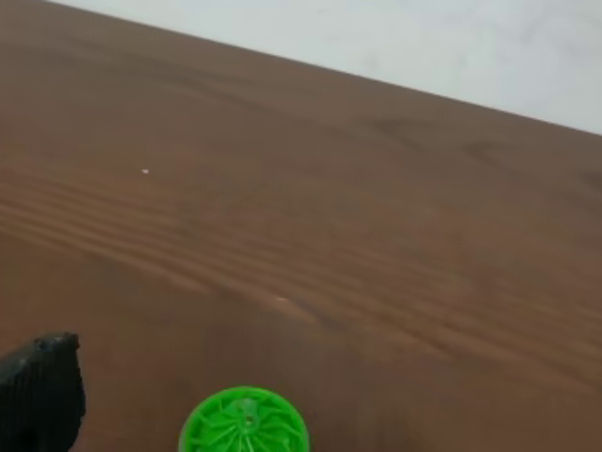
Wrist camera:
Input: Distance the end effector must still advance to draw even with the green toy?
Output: 8.4 cm
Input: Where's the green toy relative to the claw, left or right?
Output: left
